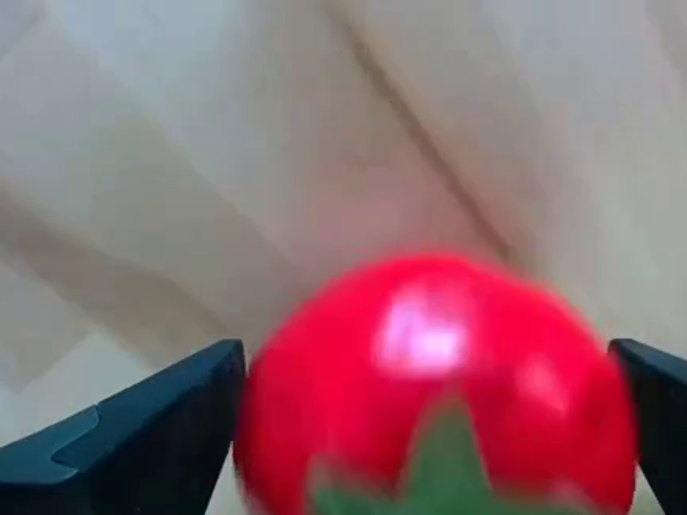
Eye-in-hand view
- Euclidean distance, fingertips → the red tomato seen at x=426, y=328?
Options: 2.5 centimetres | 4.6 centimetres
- 2.5 centimetres
